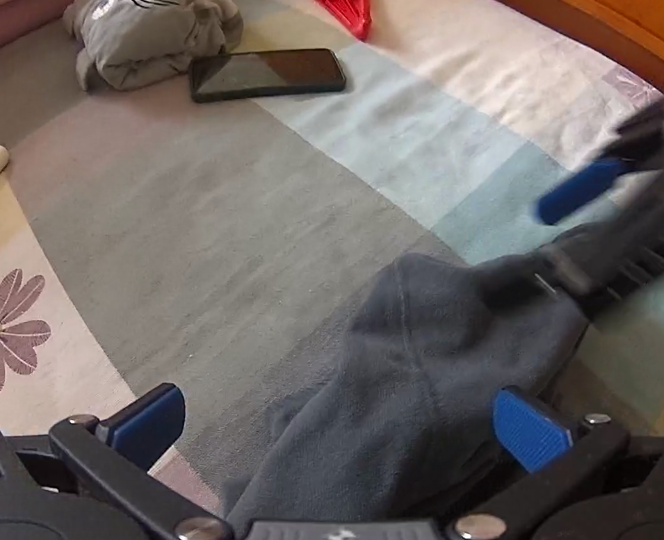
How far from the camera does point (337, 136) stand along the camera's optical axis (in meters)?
0.416

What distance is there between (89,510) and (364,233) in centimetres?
31.0

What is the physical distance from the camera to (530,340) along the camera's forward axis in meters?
0.233

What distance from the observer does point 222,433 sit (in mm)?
267

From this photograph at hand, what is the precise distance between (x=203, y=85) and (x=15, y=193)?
209mm

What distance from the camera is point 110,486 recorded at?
68mm

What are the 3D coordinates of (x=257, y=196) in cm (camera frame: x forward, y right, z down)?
(37.0, -5.9, -5.7)

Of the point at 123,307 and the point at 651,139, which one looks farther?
the point at 123,307

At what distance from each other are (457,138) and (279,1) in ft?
1.093

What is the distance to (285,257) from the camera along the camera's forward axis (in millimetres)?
340

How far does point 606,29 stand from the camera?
55.4 cm

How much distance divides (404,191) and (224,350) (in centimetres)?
19.2

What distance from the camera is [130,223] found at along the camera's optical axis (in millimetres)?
347

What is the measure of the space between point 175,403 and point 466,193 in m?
0.319

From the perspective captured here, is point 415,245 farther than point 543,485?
Yes

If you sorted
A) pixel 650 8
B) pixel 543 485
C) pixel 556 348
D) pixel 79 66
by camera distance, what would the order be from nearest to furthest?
pixel 543 485 → pixel 556 348 → pixel 79 66 → pixel 650 8

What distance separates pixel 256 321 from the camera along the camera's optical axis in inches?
12.20

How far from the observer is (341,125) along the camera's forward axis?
42.6cm

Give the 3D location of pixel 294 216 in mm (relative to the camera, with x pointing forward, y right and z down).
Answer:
(361, -28, -40)

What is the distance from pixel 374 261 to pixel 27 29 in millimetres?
592

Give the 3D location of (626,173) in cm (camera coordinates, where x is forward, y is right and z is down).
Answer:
(21.2, 15.4, -5.1)

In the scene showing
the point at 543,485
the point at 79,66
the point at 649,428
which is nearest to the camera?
the point at 543,485
